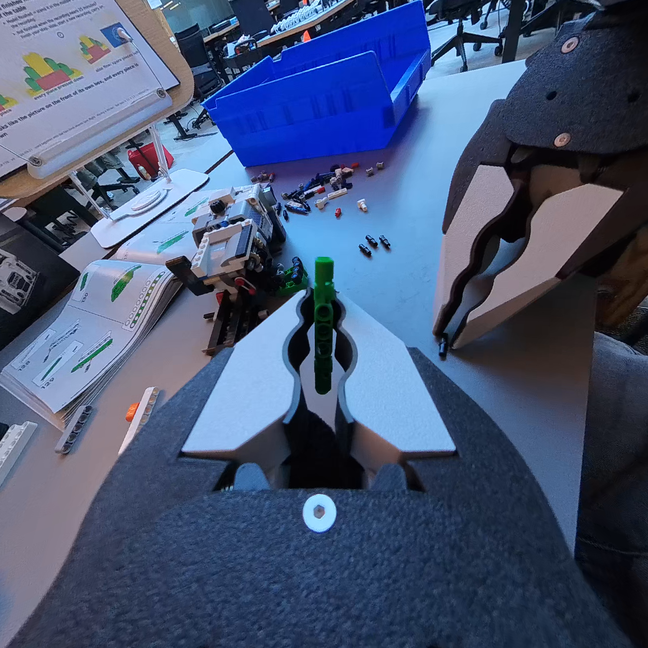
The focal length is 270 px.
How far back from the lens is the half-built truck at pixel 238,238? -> Close to 22 centimeters.
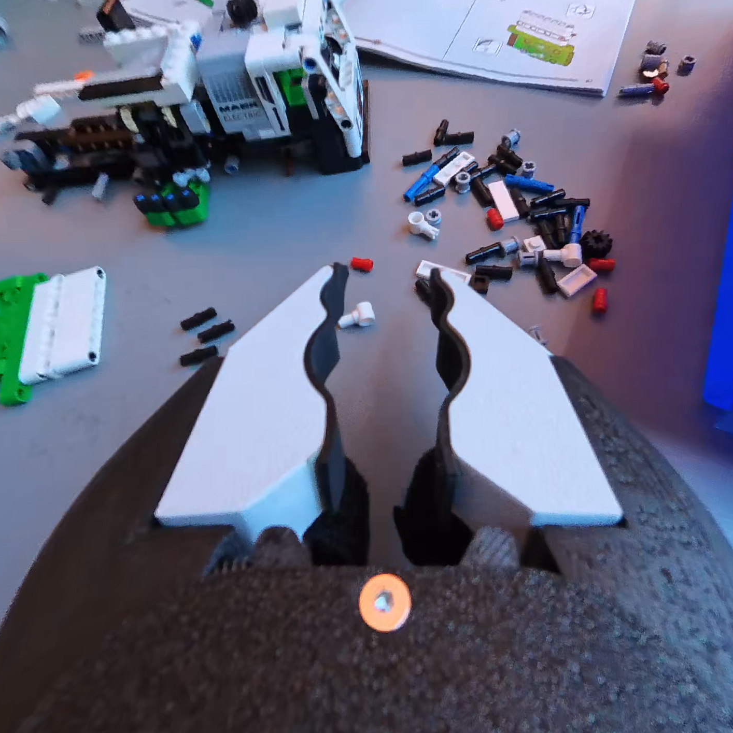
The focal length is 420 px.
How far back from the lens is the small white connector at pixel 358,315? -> Close to 18 centimeters.
